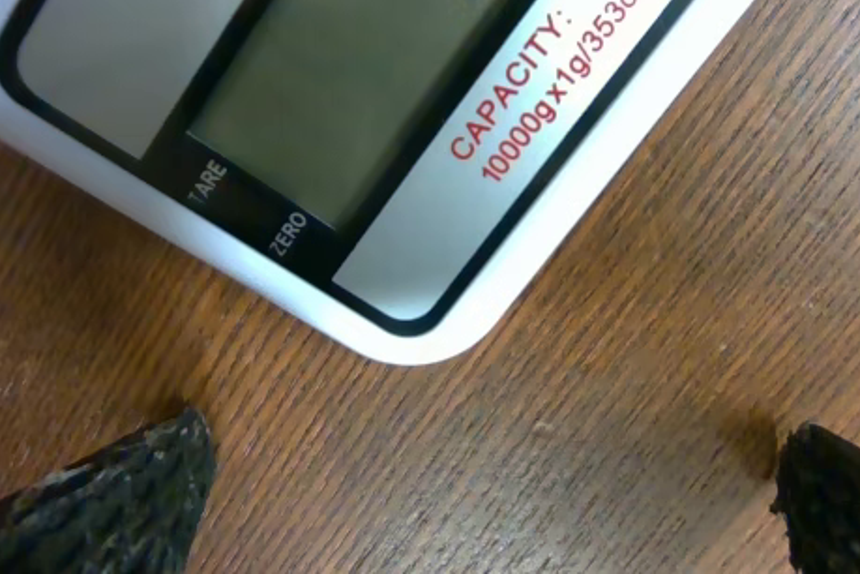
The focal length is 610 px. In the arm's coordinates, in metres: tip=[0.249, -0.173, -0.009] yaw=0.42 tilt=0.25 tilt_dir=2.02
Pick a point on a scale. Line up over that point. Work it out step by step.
Scale: at (353, 83)
Where the gripper would land: (502, 439)
Error right in the image ≈ -0.017 m
Error up in the image ≈ 0.055 m
Image right, in the arm's axes = (cos(yaw), sin(yaw)) = (cos(0.42), sin(0.42)) = (0.913, 0.408)
Image up, in the arm's axes = (-sin(yaw), cos(yaw)) = (-0.408, 0.913)
Move = error right × image right + error up × image up = -0.017 × (0.913, 0.408) + 0.055 × (-0.408, 0.913) = (-0.038, 0.043) m
New position = tip + move = (0.249, -0.173) + (-0.038, 0.043) = (0.211, -0.130) m
Distance to move = √((-0.038)² + 0.043²) = 0.057 m
Lined up to begin with (within 0.02 m)? 0.057 ≥ 0.02, so no
